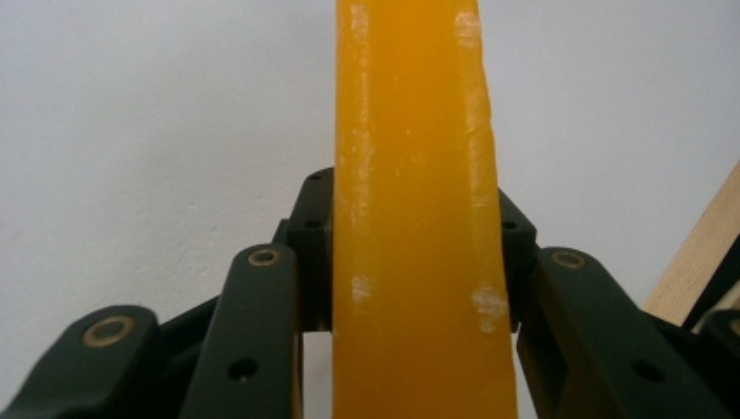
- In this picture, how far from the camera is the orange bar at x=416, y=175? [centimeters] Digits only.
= 7.8
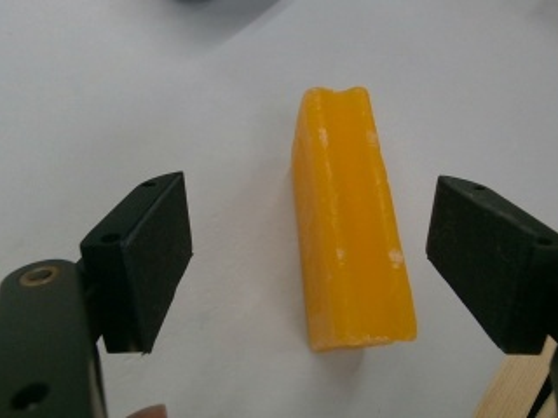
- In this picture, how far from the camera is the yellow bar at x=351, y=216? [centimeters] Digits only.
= 14.1
